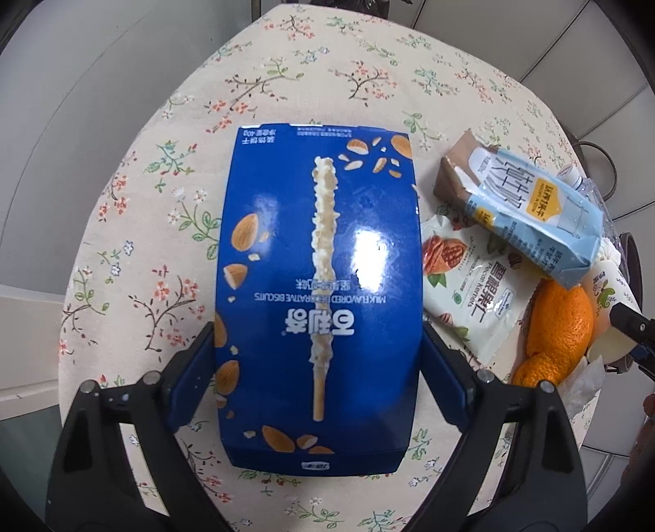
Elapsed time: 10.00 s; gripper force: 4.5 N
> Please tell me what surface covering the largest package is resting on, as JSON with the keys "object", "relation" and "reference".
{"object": "largest package", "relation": "on", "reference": "floral cloth"}
> 6 centimeters: is the surface at <202, 292> farther than that from the camera? Yes or no?
yes
> I want to know how far the surface at <247, 91> is from the camera.
~14.9 centimeters
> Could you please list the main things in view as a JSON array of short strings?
["blue snack box", "light blue and brown carton", "white snack packet", "orange fruit", "floral cloth", "black gripper jaws"]
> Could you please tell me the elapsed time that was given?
10.00 s
> I'm trying to figure out how much farther back the surface at <445, 444> is than the glossy blue cardboard biscuit box seen at <319, 295>. Any idea?
~2.0 centimeters
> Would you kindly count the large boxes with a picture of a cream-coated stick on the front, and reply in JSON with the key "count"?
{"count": 1}
